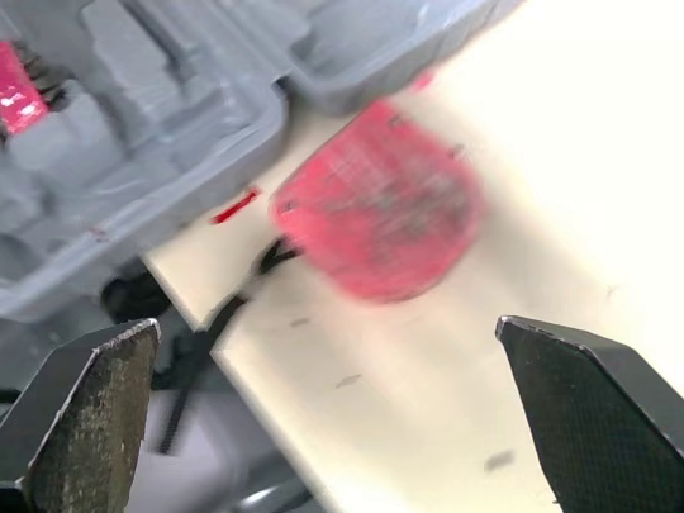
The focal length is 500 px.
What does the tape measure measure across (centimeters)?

roughly 5.8 cm

